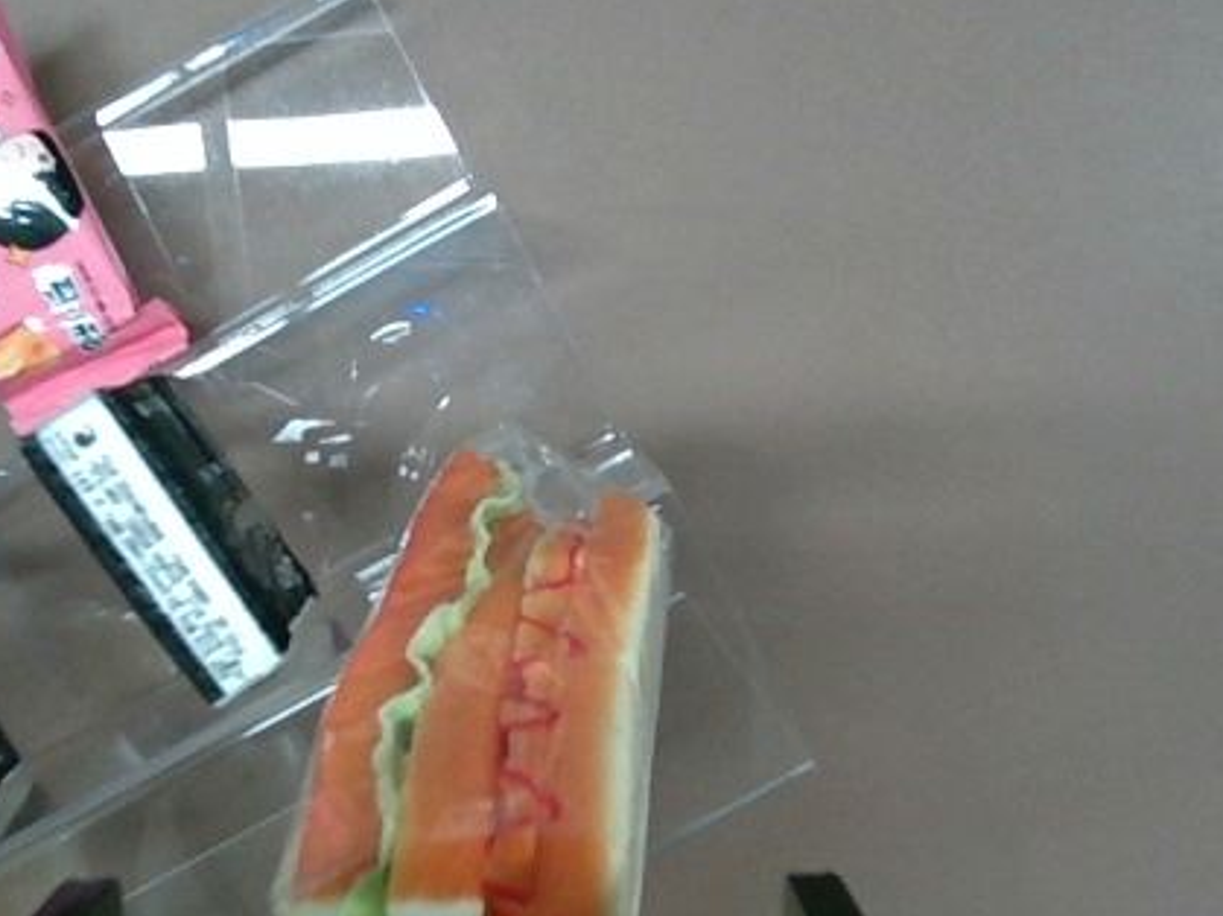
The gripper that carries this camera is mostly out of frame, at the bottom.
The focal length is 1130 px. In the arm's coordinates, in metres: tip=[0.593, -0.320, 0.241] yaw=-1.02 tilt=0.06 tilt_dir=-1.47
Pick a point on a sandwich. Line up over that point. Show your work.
Sandwich: at (483, 794)
Spot straight below the gripper: (465, 886)
Offset right in the picture ≈ 0.003 m
Offset up in the picture ≈ 0.010 m
Picture right, in the arm's axes = (cos(yaw), sin(yaw)) = (cos(-1.02), sin(-1.02)) = (0.523, -0.852)
Picture up, in the arm's axes = (-sin(yaw), cos(yaw)) = (0.852, 0.523)
Move = offset right × picture right + offset up × picture up = 0.003 × (0.523, -0.852) + 0.010 × (0.852, 0.523) = (0.010, 0.003) m
Target = tip + move = (0.593, -0.320) + (0.010, 0.003) = (0.603, -0.317) m
Length of the move = √(0.010² + 0.003²) = 0.010 m
Lined up before moving (within 0.02 m)? 0.010 < 0.02, so yes
